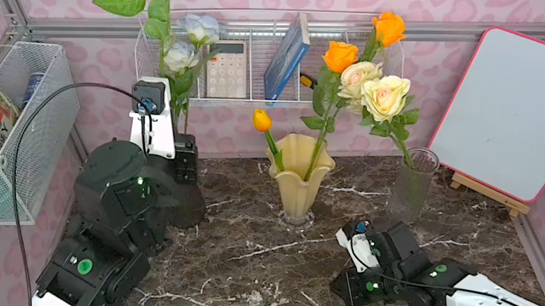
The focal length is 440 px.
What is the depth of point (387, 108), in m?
0.680
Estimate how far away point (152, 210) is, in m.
0.475
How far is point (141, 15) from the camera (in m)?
0.450
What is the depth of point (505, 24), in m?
0.972
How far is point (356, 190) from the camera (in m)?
1.153
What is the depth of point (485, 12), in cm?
96.2
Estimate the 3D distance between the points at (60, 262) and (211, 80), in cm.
63.0
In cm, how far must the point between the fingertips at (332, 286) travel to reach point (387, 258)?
19.9
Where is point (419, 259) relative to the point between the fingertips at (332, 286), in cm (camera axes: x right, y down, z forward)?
10.7, -8.1, -18.2
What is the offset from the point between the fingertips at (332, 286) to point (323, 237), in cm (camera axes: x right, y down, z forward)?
0.9, -7.2, 21.5
